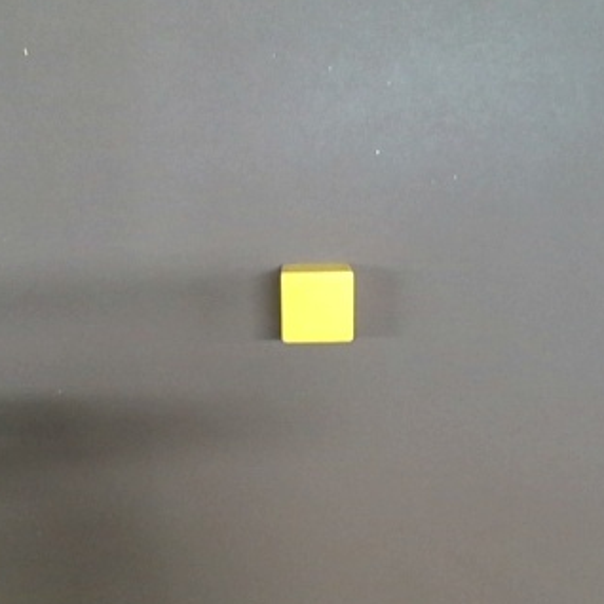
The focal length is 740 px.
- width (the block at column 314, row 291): 5.0 cm
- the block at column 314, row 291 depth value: 50.8 cm
